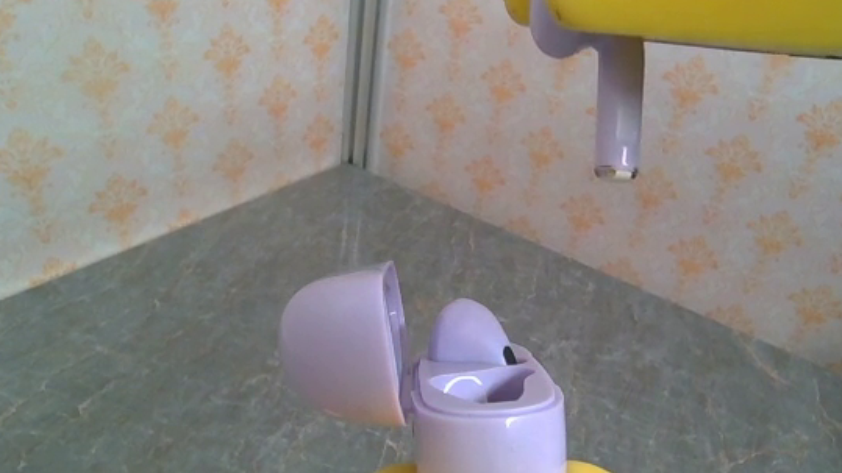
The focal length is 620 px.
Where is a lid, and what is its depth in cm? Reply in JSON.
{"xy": [344, 345], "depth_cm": 7.7}
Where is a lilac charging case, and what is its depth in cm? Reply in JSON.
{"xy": [483, 408], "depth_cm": 7.5}
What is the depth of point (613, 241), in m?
0.758
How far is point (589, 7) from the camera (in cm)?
7.3
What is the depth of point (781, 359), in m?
0.636
